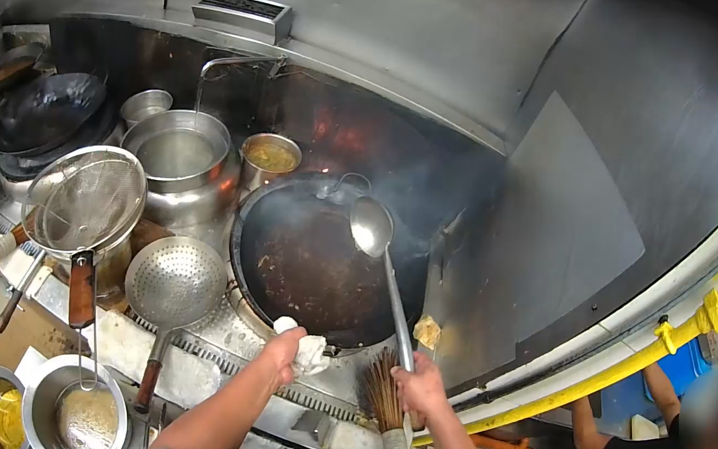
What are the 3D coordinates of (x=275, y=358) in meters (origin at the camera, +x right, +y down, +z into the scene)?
(-0.125, 0.201, 0.471)

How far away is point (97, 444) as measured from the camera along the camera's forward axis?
2.292 ft

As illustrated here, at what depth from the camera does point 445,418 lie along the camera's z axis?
432 millimetres

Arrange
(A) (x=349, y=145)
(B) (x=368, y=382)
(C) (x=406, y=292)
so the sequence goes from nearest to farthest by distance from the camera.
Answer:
(B) (x=368, y=382), (C) (x=406, y=292), (A) (x=349, y=145)

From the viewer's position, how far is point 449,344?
2.521 feet

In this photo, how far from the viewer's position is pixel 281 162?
0.982 meters

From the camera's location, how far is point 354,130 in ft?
3.050

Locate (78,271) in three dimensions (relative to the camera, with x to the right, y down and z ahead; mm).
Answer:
(-426, 57, 382)

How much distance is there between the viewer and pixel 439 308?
901mm

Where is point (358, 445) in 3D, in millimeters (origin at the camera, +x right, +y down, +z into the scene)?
(11, 446, 584)

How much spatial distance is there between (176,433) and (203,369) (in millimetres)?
294

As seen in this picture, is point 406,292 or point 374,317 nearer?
point 374,317

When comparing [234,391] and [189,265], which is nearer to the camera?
[234,391]

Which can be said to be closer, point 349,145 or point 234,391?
point 234,391

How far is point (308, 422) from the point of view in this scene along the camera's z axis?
563 millimetres

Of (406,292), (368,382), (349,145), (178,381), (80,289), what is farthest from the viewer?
(349,145)

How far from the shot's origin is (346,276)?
2.538 feet

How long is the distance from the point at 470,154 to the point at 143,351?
3.021 feet

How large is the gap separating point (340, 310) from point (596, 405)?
3.456 ft

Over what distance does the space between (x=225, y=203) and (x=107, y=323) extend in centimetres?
46.6

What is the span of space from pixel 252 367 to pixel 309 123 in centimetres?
71.6

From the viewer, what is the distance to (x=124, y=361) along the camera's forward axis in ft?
1.631

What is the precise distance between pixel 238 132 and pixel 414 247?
2.121 ft
